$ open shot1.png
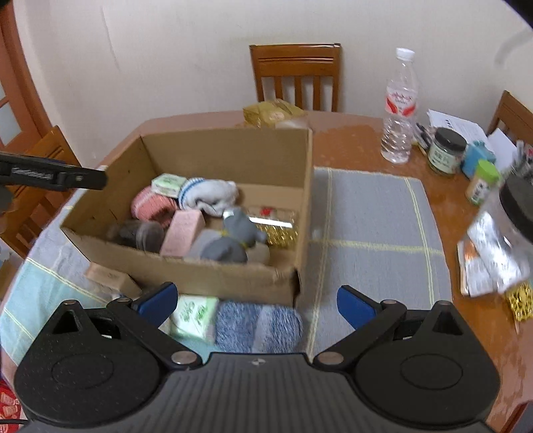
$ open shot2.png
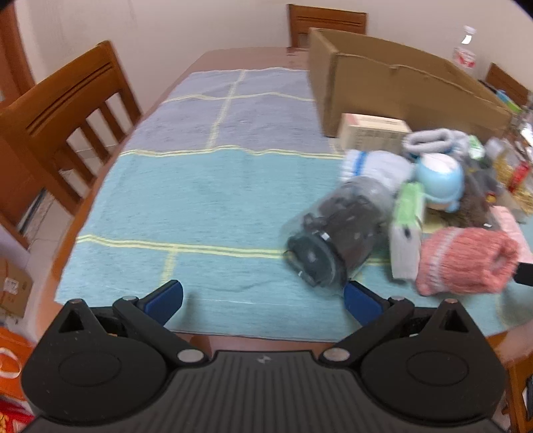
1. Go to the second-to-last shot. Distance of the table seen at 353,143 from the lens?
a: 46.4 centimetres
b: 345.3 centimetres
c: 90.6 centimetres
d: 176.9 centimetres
a
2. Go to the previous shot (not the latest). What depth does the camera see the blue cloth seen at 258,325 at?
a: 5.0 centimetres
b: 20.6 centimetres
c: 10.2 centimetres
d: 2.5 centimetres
b
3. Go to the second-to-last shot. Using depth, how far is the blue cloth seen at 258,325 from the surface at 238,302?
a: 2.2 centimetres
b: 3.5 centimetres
b
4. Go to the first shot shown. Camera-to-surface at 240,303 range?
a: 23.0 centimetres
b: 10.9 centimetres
a
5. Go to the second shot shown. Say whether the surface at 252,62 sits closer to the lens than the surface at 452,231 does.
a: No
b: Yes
a
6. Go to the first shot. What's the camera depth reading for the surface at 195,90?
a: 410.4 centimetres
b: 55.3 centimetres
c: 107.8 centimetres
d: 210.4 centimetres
c
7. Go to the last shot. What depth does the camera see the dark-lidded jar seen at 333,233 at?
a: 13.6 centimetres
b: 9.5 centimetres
a
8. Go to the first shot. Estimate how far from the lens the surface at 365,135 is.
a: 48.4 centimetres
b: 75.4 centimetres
a
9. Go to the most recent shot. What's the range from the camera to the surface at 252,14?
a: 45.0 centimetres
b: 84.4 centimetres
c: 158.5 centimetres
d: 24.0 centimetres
b
